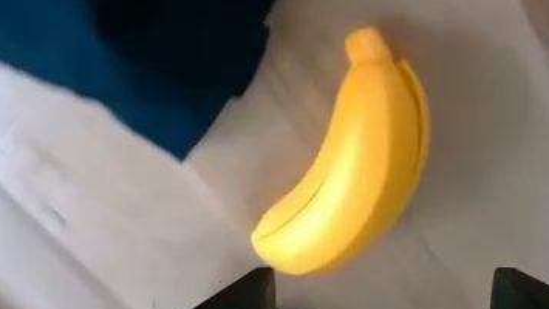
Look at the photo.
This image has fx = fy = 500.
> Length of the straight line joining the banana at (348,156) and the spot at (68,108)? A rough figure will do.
0.12 metres.
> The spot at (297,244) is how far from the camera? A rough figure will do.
0.17 metres.
